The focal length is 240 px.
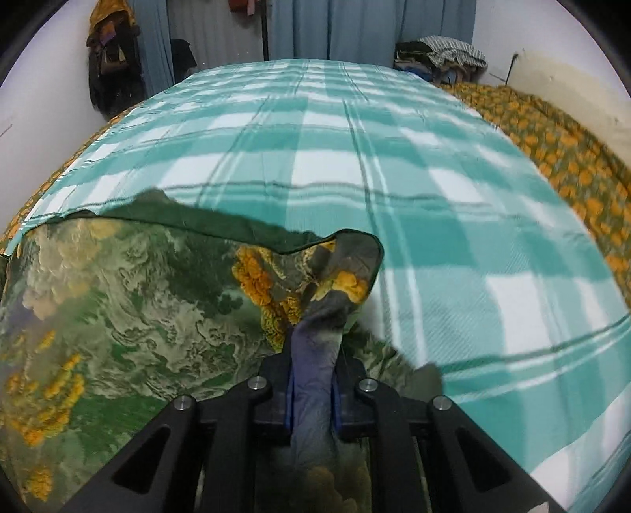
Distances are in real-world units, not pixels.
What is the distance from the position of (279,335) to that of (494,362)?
145 millimetres

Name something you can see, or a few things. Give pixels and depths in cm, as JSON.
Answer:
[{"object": "teal checked bedspread", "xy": [394, 190], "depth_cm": 23.5}]

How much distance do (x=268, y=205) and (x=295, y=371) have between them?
16.6cm

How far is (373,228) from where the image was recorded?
19.7cm

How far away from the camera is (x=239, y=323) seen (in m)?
0.11

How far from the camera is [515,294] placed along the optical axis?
15.7 centimetres

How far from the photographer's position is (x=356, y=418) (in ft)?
0.20

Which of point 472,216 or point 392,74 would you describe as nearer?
point 472,216

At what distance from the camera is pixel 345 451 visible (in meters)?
0.06

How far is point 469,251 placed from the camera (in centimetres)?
18.5

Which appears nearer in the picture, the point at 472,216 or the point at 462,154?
the point at 472,216

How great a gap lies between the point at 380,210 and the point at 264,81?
0.73 metres

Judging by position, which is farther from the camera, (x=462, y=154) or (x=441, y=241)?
(x=462, y=154)

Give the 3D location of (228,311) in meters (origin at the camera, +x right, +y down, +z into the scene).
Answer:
(-0.040, 0.019, 0.111)

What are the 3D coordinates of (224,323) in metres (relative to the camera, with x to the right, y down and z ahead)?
(-0.042, 0.024, 0.110)

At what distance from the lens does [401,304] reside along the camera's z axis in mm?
154

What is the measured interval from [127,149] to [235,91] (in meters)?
0.36

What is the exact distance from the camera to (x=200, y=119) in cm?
37.8
